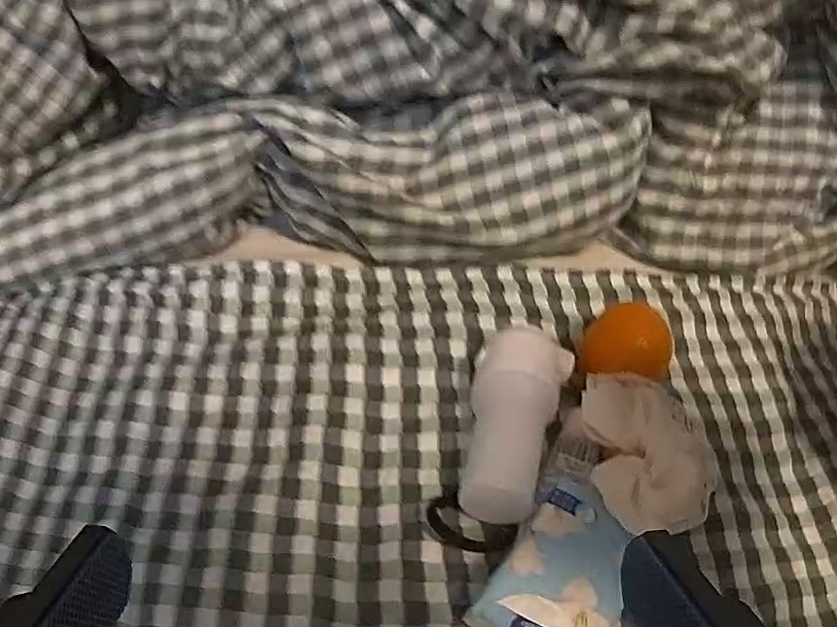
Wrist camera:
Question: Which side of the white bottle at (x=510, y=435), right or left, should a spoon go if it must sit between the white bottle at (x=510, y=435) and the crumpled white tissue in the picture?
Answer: Right

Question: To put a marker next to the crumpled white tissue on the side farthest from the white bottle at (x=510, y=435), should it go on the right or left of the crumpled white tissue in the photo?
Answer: Right

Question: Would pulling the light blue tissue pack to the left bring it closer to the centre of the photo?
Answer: Yes

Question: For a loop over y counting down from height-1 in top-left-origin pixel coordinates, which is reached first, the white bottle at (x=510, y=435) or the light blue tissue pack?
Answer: The light blue tissue pack

